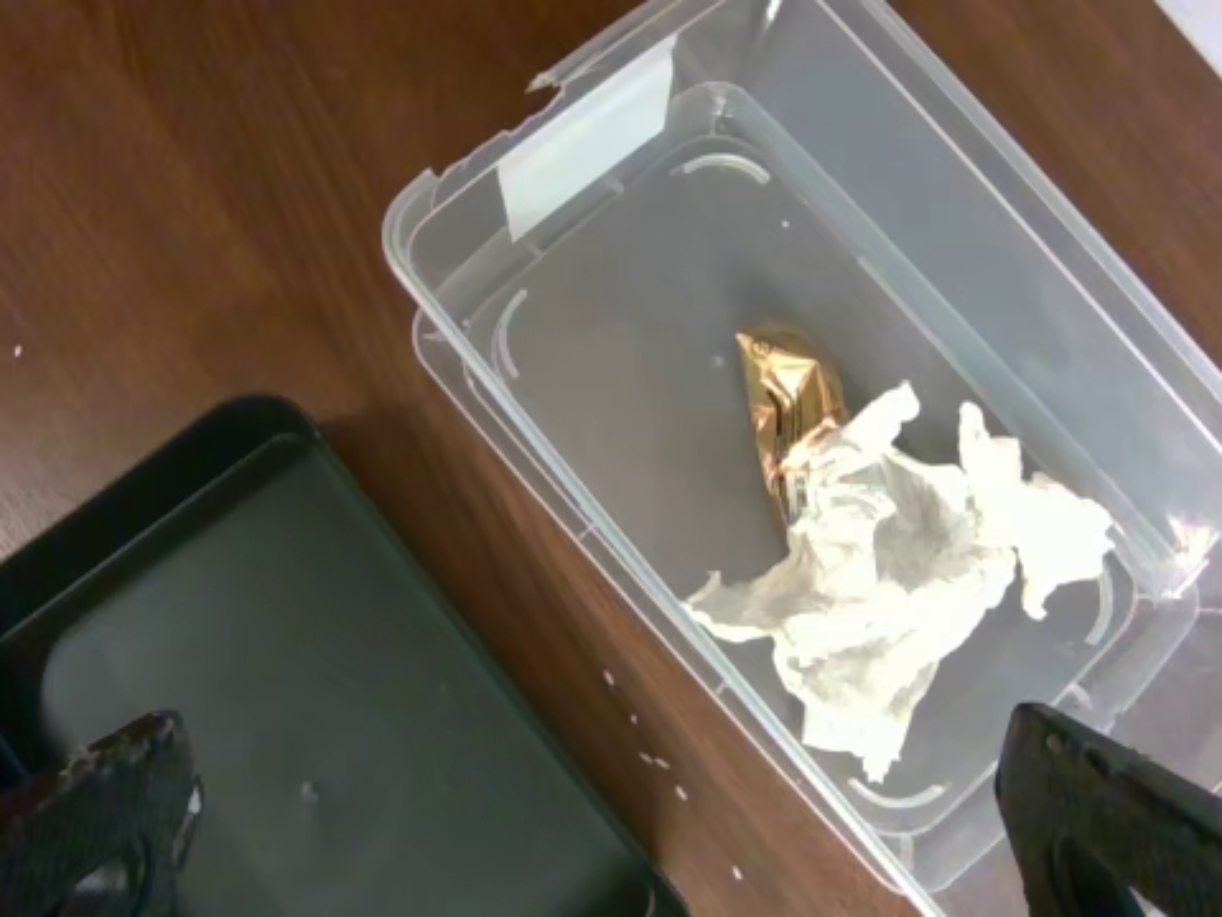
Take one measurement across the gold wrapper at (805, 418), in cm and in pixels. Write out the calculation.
Real size ≈ 3.8 cm
Edge pixels: (755, 429), (845, 411)
Size in the image = √((845 − 755)² + (429 − 411)²) = 92 px
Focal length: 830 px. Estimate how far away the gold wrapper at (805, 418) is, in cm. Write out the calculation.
Depth = focal length × real size / size in the image = 830 × 3.8 / 92 = 34.3 cm
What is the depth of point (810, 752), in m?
0.346
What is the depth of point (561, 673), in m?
0.343
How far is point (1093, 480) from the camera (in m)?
0.360
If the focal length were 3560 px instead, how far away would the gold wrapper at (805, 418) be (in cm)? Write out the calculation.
Depth = focal length × real size / size in the image = 3560 × 3.8 / 92 = 147.0 cm
